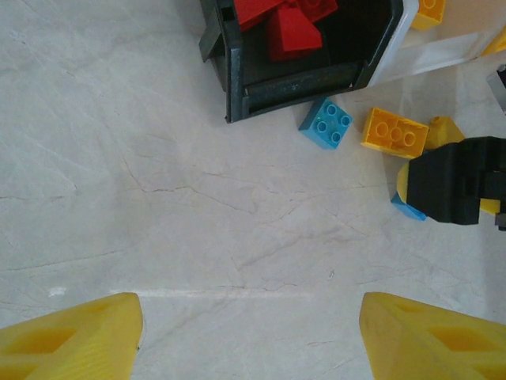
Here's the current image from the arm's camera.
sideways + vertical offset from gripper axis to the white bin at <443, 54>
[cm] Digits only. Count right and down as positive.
+16.3, -6.2

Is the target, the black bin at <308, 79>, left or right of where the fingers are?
right

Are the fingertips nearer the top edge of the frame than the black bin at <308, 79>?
No

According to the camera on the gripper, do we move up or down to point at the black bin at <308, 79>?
up

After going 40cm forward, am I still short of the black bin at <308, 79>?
No

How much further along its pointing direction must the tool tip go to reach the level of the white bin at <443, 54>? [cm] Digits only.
21.4

